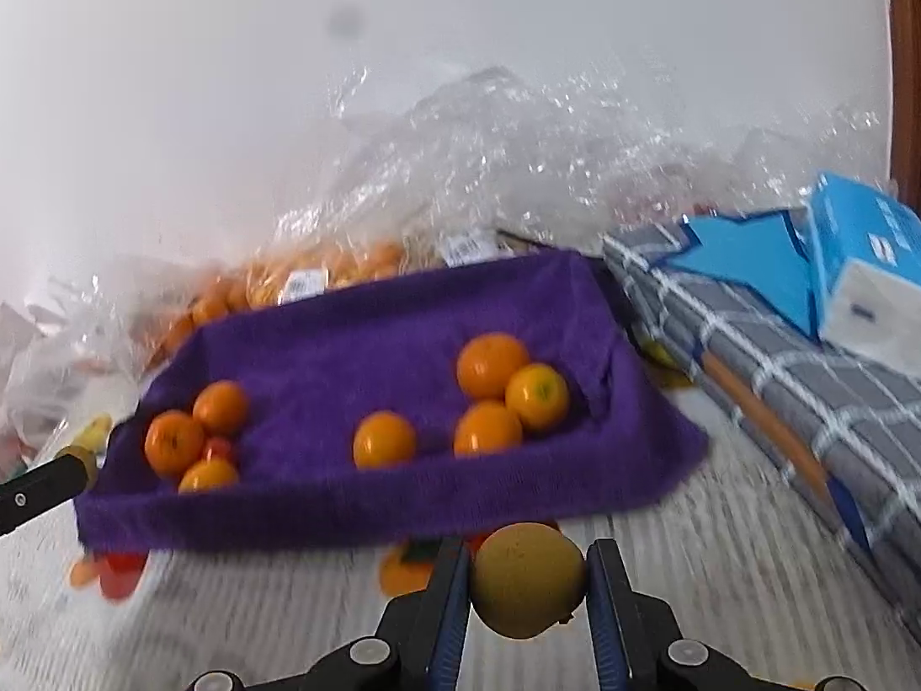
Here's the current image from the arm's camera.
Considering the gripper fingers open to 0.01 m, is the small round dull-yellow fruit located at (x=525, y=570) too wide to fit between them?
(1) No
(2) Yes
2
Horizontally in the image, is the small round dull-yellow fruit located at (x=525, y=570) on the left or the right of the purple towel located at (x=315, y=364)?
(1) left
(2) right
2
If the robot picked up the purple towel located at (x=315, y=364) and set it down at the small round dull-yellow fruit located at (x=525, y=570), would the object move farther from the camera or closer to the camera?
(1) closer
(2) farther
1
Toward the small round dull-yellow fruit located at (x=525, y=570) in the image: is the purple towel located at (x=315, y=364) moved up or down?
(1) up
(2) down
2
